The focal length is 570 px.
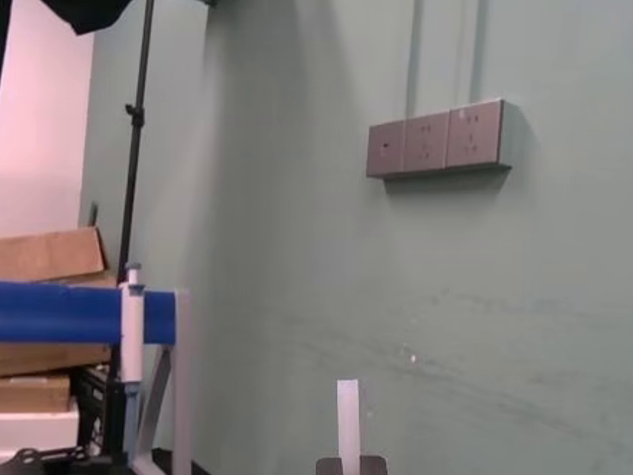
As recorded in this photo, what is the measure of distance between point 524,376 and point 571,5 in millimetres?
484

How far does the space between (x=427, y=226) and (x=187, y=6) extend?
1245 millimetres

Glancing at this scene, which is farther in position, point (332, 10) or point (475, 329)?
point (332, 10)

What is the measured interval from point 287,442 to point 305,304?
28.8cm

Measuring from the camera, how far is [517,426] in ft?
2.405

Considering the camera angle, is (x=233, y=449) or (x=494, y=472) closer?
(x=494, y=472)

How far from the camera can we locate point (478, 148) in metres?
0.791

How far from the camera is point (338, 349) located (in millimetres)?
1040

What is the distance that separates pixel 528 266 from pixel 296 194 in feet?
1.867

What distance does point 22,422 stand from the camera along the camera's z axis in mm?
1641

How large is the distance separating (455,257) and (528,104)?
0.774ft

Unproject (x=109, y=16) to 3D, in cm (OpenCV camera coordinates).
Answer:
(-47.7, -50.9, 133.1)

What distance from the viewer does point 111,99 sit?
93.96 inches

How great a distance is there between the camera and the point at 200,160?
5.242ft

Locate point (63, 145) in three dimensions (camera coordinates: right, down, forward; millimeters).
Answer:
(-1150, -416, 2593)

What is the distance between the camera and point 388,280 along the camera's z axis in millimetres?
953

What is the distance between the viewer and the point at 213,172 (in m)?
1.524

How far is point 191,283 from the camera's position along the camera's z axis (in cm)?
157.5

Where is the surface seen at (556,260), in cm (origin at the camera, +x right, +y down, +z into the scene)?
(30.5, 3.0, 71.6)

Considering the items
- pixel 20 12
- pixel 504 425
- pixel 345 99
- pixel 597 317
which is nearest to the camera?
pixel 597 317

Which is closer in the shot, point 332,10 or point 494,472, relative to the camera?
point 494,472

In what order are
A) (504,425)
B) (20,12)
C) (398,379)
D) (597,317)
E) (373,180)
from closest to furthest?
(597,317), (504,425), (398,379), (373,180), (20,12)

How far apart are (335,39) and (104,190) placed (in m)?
1.555
